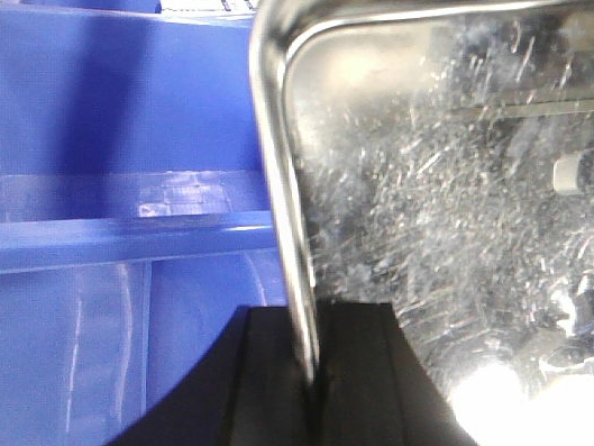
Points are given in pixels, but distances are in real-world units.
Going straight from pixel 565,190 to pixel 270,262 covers 18.8cm.
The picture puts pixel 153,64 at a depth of 53.3cm.
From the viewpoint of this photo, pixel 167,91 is 55.2cm away.
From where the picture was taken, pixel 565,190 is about 16.0cm away.
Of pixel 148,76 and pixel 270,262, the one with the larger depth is pixel 148,76.
